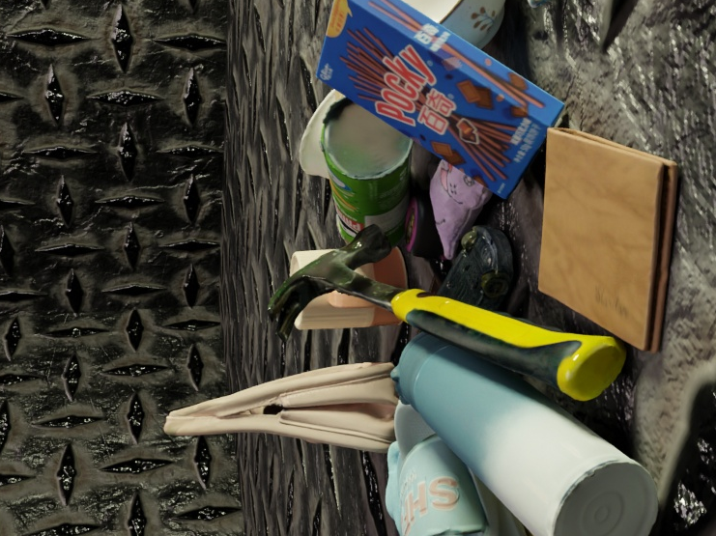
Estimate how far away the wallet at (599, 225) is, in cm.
48.4
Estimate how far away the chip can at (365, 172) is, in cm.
75.1
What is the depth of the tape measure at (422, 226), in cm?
73.4
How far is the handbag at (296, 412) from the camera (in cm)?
92.2
